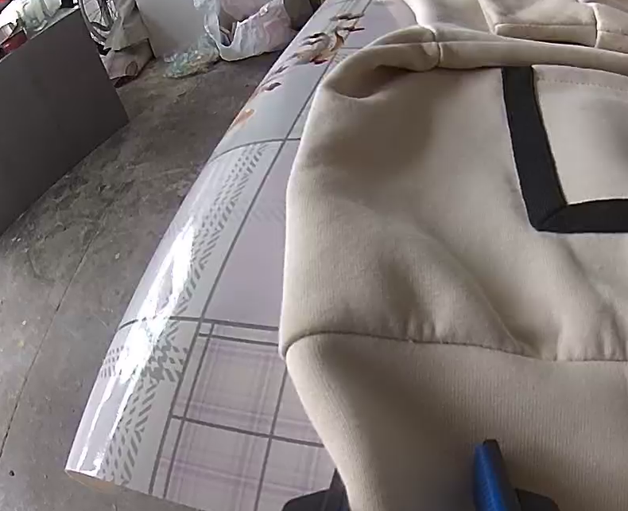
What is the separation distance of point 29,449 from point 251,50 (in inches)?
47.27

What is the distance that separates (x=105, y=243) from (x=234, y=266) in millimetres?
929

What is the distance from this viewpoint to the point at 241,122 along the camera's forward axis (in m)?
0.259

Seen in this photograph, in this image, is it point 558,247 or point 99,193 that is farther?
point 99,193

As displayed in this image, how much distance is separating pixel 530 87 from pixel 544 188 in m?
0.079

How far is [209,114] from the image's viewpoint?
4.113 ft

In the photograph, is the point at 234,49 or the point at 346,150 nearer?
the point at 346,150

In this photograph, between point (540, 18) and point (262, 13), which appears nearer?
point (540, 18)

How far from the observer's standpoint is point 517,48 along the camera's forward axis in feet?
0.750

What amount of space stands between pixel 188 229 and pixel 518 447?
0.155m

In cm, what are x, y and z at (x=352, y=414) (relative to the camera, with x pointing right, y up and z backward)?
(0.8, -3.6, -10.6)

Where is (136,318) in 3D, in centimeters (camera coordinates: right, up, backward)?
(-7.1, -2.2, -18.3)

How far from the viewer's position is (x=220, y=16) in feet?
4.596

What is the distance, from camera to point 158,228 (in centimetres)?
98.3

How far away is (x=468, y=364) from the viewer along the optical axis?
0.384 feet

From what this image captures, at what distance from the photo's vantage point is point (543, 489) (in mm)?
96

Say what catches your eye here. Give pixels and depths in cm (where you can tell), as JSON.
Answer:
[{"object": "table", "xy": [219, 364], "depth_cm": 15.3}, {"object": "dark cabinet", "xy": [13, 124]}, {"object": "cream zip jacket", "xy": [611, 189], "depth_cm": 15.6}]

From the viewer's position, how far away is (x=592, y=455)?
3.90 inches
